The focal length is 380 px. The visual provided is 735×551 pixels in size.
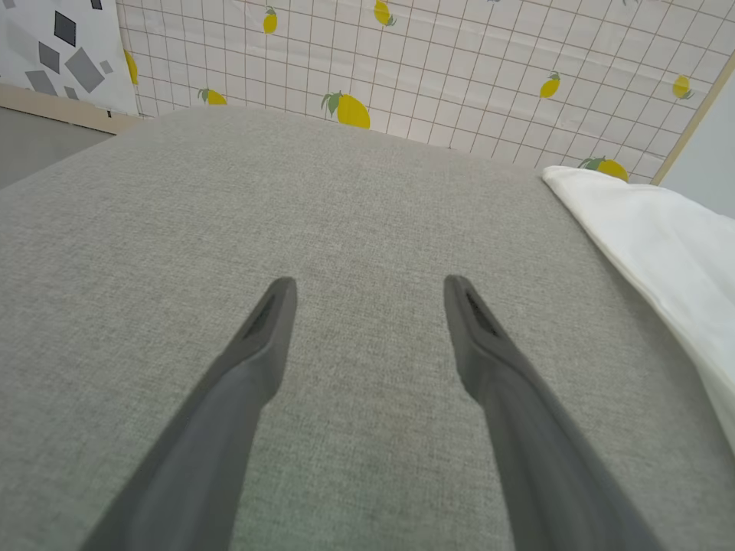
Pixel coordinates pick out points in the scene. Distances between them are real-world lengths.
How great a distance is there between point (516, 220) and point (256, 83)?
2.577ft

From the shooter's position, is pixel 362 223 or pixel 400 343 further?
pixel 362 223

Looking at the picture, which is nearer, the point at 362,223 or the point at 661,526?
the point at 661,526

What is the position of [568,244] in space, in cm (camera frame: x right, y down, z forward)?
(13.1, -2.1, 24.9)

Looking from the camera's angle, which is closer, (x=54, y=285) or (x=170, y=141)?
(x=54, y=285)

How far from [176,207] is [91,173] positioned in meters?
0.080

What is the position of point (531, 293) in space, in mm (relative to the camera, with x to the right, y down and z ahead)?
(89, 9, 206)

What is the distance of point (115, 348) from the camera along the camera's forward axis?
0.487 ft

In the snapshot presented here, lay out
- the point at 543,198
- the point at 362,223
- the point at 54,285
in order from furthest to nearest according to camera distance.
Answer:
the point at 543,198 → the point at 362,223 → the point at 54,285

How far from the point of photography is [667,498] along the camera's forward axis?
136 mm

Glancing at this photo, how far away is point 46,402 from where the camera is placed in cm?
13.0

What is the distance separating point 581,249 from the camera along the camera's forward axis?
24.7cm

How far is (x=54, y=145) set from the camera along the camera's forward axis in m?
0.924

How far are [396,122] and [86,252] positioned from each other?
2.489 ft

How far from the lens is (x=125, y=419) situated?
130mm

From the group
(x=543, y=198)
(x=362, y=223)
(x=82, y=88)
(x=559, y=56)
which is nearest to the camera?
(x=362, y=223)

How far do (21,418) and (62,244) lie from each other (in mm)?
100

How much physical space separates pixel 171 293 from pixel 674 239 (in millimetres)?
329

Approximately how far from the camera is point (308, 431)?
137 mm

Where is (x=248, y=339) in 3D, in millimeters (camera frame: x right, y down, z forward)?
(-28, 15, 89)

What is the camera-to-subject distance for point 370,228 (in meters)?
0.230

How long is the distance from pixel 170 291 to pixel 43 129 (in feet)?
3.918

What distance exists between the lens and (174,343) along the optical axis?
15.4 centimetres
